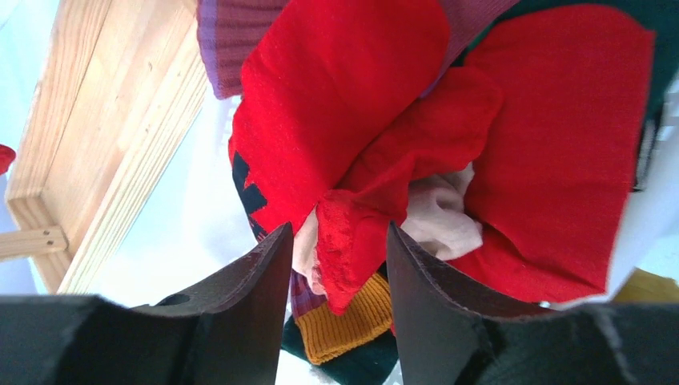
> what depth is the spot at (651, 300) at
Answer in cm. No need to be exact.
18cm.
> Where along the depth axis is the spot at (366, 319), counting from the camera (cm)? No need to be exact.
22cm.
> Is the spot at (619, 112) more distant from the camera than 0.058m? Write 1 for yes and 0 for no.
1
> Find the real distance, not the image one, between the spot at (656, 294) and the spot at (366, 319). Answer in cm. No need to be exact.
16cm.
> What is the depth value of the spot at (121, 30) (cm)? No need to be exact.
46cm.
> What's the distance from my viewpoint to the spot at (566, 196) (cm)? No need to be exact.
14cm.
